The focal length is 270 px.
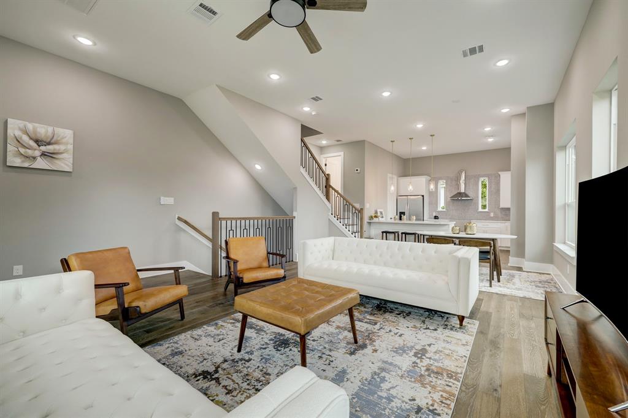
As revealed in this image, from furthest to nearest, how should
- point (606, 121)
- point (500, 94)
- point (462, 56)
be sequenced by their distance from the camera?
point (500, 94) → point (462, 56) → point (606, 121)

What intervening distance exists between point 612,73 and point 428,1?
1742 mm

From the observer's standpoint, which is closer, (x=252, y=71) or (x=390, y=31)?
(x=390, y=31)

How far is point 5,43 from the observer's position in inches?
138

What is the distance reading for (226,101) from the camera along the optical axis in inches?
193

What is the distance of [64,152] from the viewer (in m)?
4.01

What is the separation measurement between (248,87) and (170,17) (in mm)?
1777

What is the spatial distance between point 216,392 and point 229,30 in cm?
367

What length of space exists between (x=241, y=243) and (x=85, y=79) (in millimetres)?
3512

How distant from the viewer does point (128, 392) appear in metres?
1.12

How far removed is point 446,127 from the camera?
273 inches

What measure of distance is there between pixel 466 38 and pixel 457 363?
3.58 meters

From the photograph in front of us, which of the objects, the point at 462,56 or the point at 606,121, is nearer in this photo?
the point at 606,121

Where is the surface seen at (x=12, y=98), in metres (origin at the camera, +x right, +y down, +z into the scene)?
(-3.94, -1.44, 3.59)

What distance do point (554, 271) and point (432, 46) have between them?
4.52m

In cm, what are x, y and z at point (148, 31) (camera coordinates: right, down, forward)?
(-199, -214, 331)

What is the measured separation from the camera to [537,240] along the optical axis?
5.32 meters

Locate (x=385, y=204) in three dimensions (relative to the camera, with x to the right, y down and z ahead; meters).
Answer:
(2.46, -0.16, 9.45)

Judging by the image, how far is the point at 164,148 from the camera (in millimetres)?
5215

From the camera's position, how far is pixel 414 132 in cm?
738

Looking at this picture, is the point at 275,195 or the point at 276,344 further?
the point at 275,195

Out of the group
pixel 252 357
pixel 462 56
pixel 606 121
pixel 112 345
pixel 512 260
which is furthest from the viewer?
pixel 512 260

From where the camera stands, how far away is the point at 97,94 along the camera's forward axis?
4.36 metres
